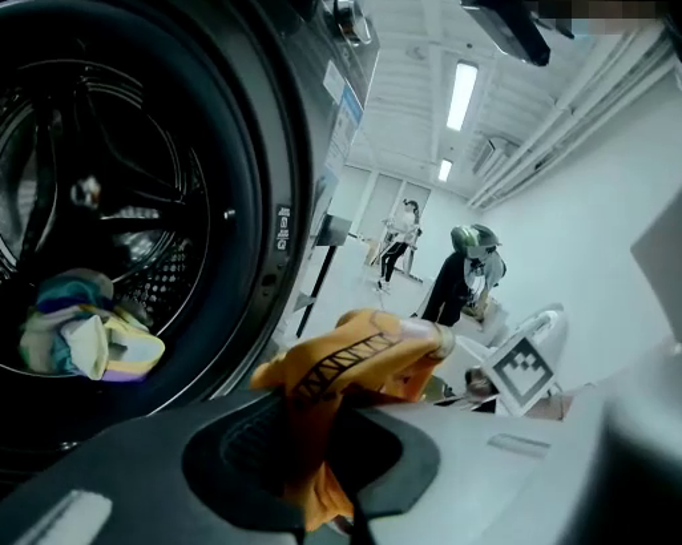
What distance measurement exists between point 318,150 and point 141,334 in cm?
29.1

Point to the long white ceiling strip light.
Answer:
[461, 93]

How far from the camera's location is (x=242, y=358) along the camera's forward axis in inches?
9.85

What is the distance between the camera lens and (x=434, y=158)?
3.705 meters

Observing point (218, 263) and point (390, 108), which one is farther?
point (390, 108)

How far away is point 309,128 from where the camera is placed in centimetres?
16.3

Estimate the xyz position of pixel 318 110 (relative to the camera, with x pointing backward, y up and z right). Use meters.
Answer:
(-0.163, 0.153, -0.016)

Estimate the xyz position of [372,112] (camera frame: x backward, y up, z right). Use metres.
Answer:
(-2.936, 2.677, 0.613)

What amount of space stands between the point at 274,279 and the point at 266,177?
0.125 meters

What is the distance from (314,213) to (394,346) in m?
0.187

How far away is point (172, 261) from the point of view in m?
0.397

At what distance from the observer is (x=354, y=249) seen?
3.211 meters

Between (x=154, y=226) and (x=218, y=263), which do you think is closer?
(x=218, y=263)

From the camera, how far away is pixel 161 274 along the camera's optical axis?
0.379 m

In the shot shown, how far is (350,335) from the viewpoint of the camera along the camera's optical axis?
0.331 feet

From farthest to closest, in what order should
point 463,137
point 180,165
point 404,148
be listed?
point 404,148 > point 463,137 > point 180,165

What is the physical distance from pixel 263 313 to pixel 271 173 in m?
0.176

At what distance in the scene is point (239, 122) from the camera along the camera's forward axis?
0.399ft
